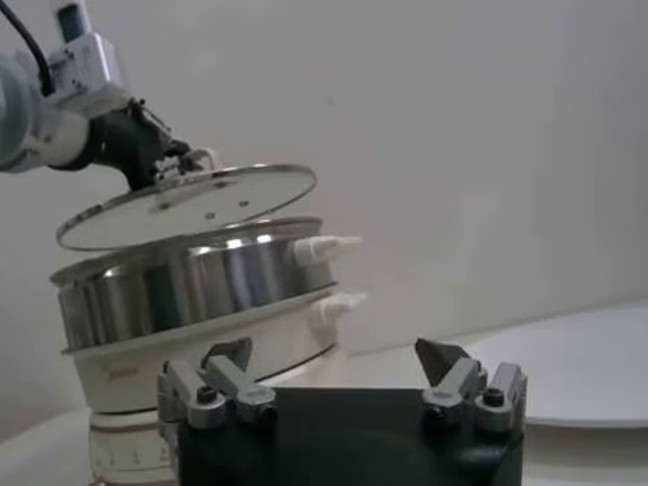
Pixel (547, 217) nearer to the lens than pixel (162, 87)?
yes
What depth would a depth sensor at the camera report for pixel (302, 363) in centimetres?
42.7 centimeters
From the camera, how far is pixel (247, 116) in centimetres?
82.4 centimeters
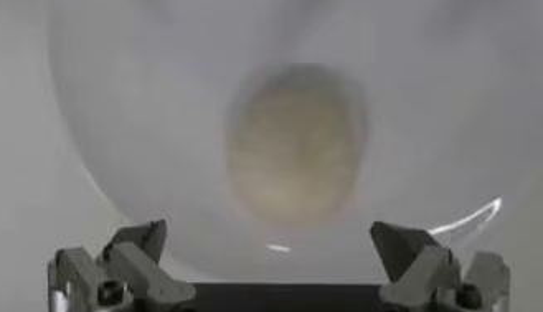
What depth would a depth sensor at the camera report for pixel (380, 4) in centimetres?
32.4 centimeters
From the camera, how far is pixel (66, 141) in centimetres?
31.8 centimeters
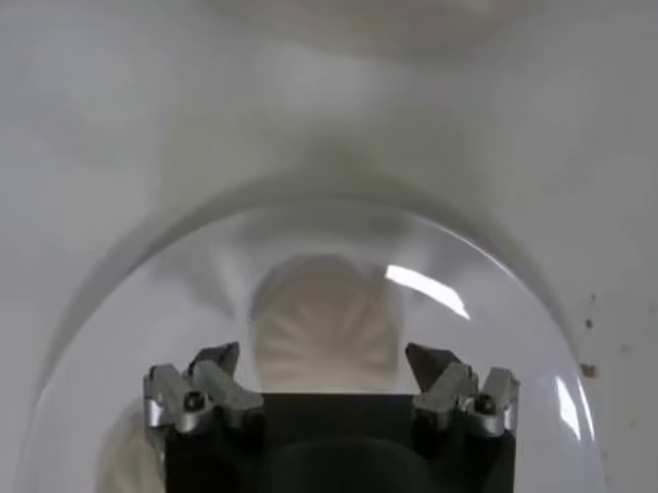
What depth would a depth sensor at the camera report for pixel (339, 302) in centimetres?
24.7 centimeters
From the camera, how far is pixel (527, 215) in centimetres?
27.8 centimeters
